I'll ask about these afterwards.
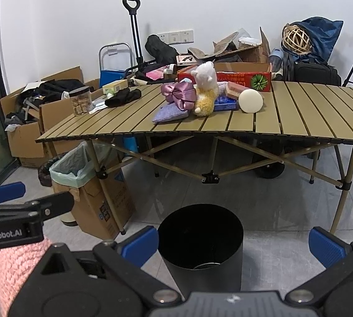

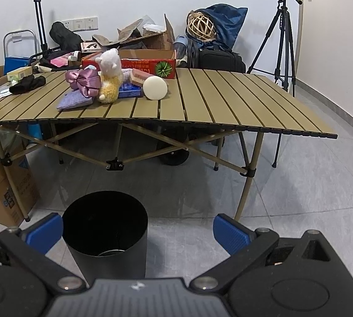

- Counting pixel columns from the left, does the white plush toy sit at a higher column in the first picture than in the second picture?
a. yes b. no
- a. yes
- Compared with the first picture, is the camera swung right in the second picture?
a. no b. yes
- b. yes
